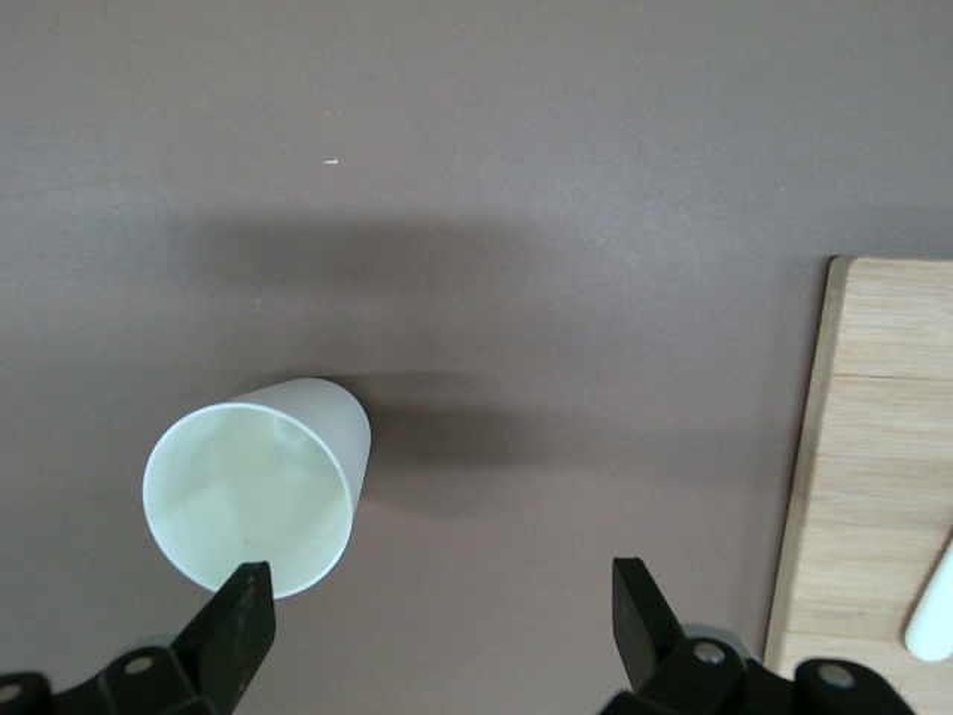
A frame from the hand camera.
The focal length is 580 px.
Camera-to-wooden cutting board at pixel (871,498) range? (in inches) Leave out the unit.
10.5
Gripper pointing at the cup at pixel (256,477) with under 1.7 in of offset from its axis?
no
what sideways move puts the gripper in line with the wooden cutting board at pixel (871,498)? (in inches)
7.7 to the right
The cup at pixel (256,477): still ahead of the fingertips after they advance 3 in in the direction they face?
yes
